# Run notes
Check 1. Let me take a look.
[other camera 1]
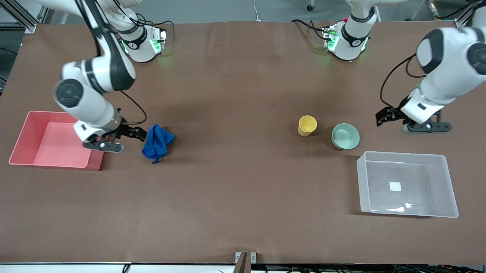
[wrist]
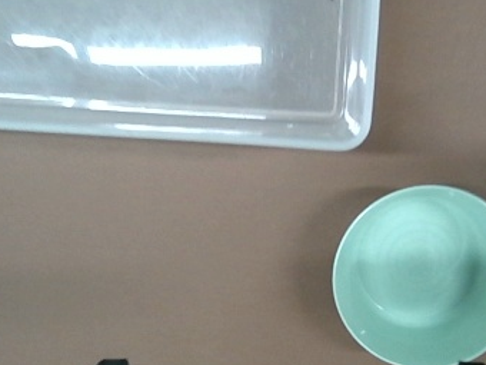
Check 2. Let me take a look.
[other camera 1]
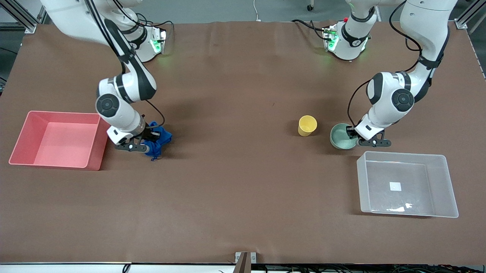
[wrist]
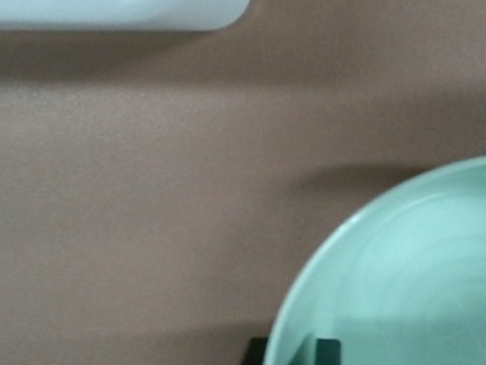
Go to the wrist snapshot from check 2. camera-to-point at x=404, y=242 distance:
0.152 m
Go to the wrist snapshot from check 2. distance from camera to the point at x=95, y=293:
0.180 m
